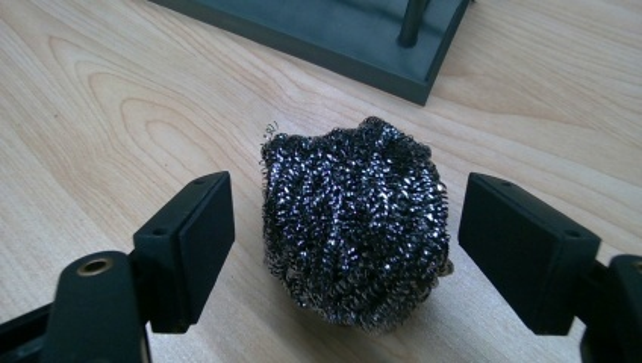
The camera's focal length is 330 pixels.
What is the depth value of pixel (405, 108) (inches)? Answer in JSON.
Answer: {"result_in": 6.3}
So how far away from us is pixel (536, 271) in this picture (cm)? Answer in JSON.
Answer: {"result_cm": 6.8}
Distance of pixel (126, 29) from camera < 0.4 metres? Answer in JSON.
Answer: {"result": true}
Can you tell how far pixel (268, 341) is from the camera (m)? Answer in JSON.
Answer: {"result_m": 0.115}
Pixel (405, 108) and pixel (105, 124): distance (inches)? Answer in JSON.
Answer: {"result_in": 5.8}
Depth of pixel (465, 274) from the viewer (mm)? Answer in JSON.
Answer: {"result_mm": 124}
